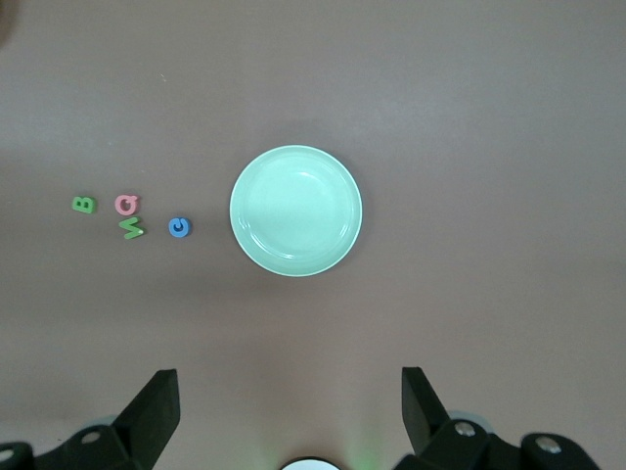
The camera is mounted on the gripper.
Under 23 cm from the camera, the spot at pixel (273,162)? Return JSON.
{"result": false}
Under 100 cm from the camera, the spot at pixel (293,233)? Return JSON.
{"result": true}
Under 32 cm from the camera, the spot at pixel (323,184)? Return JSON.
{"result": false}
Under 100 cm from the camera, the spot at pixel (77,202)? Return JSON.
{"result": true}
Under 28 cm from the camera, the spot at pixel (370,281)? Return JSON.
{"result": false}
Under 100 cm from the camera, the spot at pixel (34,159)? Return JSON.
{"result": true}
